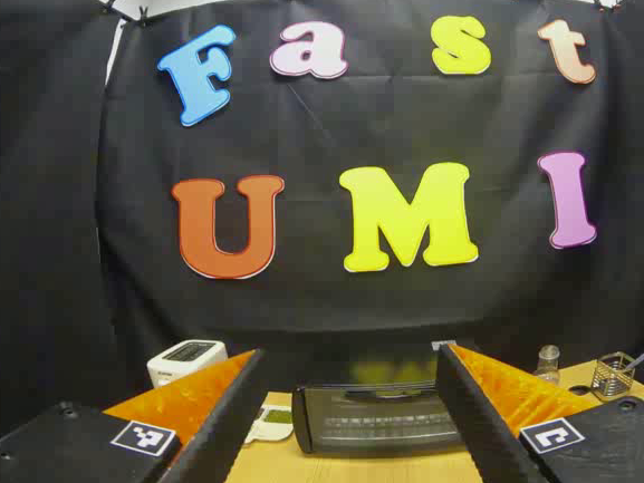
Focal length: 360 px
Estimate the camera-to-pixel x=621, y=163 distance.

76.3 centimetres

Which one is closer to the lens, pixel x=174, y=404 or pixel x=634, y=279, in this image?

pixel x=174, y=404

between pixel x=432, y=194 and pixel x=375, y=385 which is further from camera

pixel x=432, y=194

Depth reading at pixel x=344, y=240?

89.4 centimetres

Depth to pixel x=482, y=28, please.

83.0 centimetres

